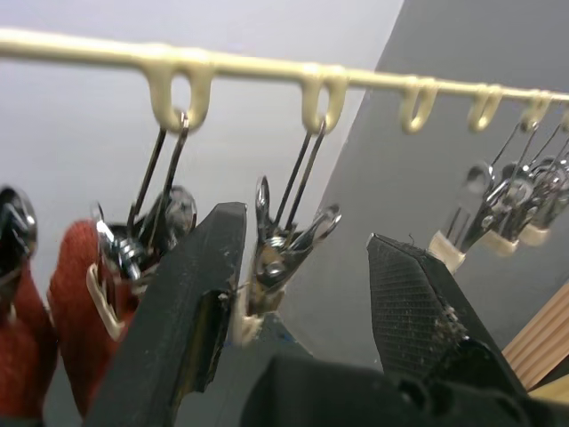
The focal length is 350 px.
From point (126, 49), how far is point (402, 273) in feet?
0.284

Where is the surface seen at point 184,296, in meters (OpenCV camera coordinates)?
(-0.018, 0.015, 0.064)

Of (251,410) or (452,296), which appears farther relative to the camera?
(452,296)

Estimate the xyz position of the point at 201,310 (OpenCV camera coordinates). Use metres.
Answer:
(-0.015, 0.018, 0.063)

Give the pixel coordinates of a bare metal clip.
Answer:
(276, 259)

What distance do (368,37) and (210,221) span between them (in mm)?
823

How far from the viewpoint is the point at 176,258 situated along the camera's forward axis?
7.2 centimetres

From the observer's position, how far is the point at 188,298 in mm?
63

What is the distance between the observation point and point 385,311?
8.6cm

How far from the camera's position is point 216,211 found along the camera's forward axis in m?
0.091

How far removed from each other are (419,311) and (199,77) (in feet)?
0.267

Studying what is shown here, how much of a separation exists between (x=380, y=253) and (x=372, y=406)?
0.200 feet

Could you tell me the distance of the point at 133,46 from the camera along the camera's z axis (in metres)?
0.086

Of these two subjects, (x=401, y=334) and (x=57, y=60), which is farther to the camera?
(x=57, y=60)

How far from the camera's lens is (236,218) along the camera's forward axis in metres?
0.088

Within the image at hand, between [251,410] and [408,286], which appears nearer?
[251,410]

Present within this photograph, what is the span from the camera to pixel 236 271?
7.2 cm

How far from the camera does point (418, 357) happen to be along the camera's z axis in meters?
0.070
